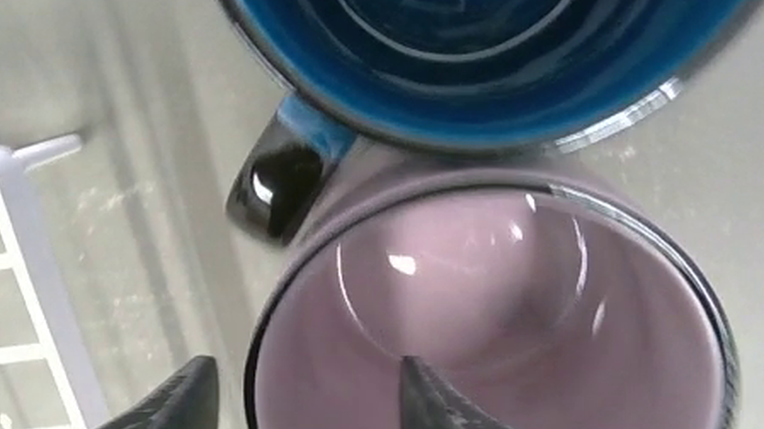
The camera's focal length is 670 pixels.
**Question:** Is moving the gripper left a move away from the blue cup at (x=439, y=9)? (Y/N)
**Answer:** Y

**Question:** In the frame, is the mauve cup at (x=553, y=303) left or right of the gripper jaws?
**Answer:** right

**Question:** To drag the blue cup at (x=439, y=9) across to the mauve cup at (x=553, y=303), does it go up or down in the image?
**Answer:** down

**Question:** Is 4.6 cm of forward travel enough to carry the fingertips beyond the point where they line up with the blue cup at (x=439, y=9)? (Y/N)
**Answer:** N

